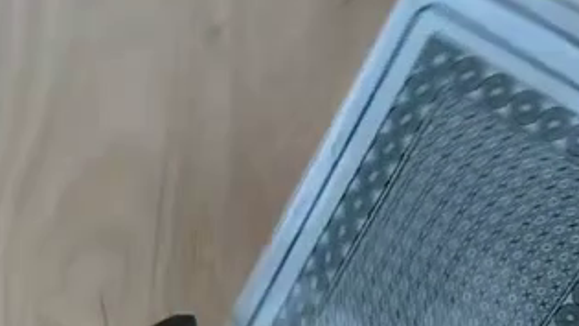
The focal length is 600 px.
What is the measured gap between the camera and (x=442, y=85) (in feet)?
0.33

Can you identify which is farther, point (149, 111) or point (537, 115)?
point (149, 111)

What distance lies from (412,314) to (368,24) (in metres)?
0.06

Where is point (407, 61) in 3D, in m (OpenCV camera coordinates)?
(0.020, -0.017, 0.102)

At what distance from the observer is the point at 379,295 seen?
111mm

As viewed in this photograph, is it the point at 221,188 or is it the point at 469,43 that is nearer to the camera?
the point at 469,43

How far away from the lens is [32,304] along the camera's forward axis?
0.14m

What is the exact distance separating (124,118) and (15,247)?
0.137 ft

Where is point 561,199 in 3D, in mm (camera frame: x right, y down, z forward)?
(48, 6, 102)

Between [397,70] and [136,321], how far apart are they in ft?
0.28

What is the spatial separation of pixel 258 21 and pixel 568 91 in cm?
6.2

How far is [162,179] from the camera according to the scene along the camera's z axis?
0.14 meters

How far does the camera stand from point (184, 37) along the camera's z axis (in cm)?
12.9

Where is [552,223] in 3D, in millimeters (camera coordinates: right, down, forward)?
(47, 11, 103)

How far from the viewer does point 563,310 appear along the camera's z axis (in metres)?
0.10

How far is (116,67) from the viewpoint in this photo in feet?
0.43

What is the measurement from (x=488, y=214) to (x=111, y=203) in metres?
0.08

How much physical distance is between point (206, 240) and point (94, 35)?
0.162ft

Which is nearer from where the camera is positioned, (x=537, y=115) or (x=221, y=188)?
(x=537, y=115)

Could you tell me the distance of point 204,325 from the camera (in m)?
0.14

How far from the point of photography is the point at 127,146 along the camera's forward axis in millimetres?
135
